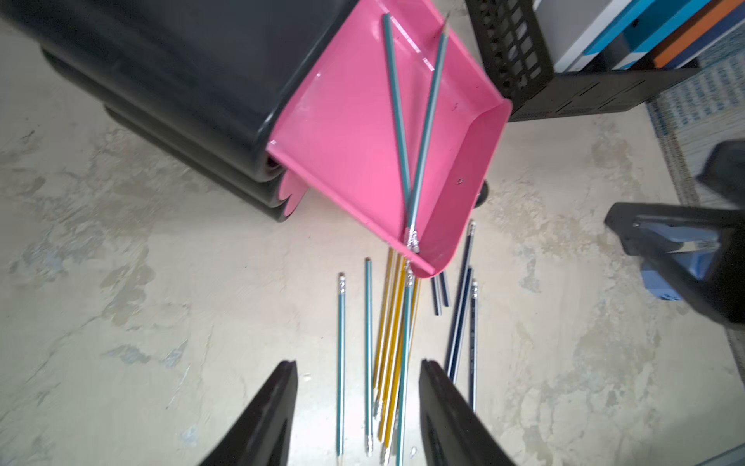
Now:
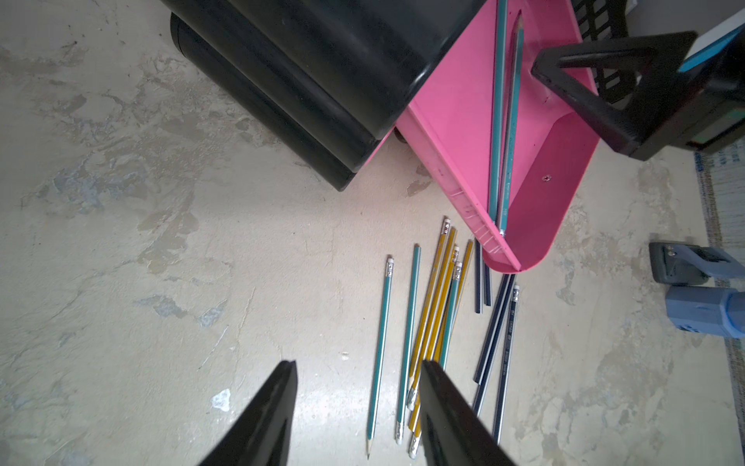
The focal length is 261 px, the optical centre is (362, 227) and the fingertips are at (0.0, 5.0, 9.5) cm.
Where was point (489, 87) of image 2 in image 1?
[388, 107]
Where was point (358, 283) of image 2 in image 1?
[313, 304]
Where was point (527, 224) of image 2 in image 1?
[443, 227]
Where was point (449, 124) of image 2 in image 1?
[344, 151]
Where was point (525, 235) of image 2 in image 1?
[441, 239]
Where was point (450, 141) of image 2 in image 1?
[348, 166]
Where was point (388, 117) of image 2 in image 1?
[254, 165]
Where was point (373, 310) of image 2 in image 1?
[330, 328]
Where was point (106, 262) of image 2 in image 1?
[73, 322]
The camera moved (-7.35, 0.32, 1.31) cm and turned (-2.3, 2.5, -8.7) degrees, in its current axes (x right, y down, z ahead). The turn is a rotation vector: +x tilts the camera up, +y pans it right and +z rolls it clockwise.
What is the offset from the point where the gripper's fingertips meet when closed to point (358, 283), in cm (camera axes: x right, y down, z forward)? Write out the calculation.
In image 1: (313, 304)
Lens distortion: small
Without the rotation = (313, 304) rotated by (2.3, -2.5, 8.7) degrees = (291, 284)
Parallax in x = 291 - 358 = -67 px
Pixels from centre = 291 - 362 = -71 px
Depth = (focal length * move right - pixels from centre * move ahead) / parallax = (261 * (-7.35) - (-71) * 1.31) / (-67) = (-1918.35 - (-93.01)) / (-67) = -1825.34 / (-67) = 27.2 cm
Right of the camera ~ -0.5 cm
Down from the camera ~ 5.5 cm
From the fingertips = (right, down, depth) - fingertips = (-0.5, 5.5, 27.2) - (0.0, 5.0, 9.5) = (-0.5, 0.5, 17.7) cm
If I closed now, would that point be between the fingertips? no
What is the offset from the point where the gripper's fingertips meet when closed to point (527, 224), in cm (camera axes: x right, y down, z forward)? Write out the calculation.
In image 1: (443, 227)
Lens distortion: small
Without the rotation = (443, 227) rotated by (2.3, -2.5, 8.7) degrees = (431, 228)
Parallax in x = 431 - 527 = -96 px
Pixels from centre = 431 - 362 = 69 px
Depth = (focal length * move right - pixels from centre * move ahead) / parallax = (261 * (-7.35) - 69 * 1.31) / (-96) = (-1918.35 - 90.39) / (-96) = -2008.74 / (-96) = 20.9 cm
Right of the camera = (x - centre x) * depth / focal length = (527 - 362) * 20.9 / 261 = 13.2 cm
Down from the camera = (y - centre y) * depth / focal length = (224 - 227) * 20.9 / 261 = -0.2 cm
From the fingertips = (right, down, depth) - fingertips = (13.2, -0.2, 20.9) - (0.0, 5.0, 9.5) = (13.2, -5.2, 11.4) cm
If I closed now, would that point be between the fingertips? no
